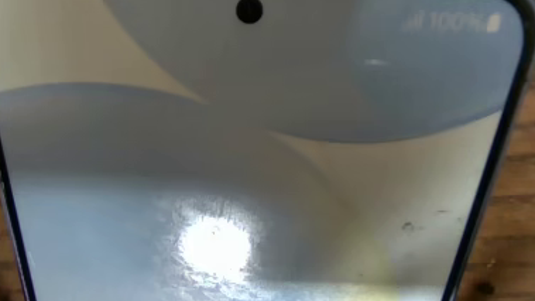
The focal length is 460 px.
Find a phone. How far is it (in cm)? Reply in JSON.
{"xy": [249, 112], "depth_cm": 6.6}
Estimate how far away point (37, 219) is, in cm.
7.4
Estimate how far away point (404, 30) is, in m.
0.061
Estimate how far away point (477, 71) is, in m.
0.063
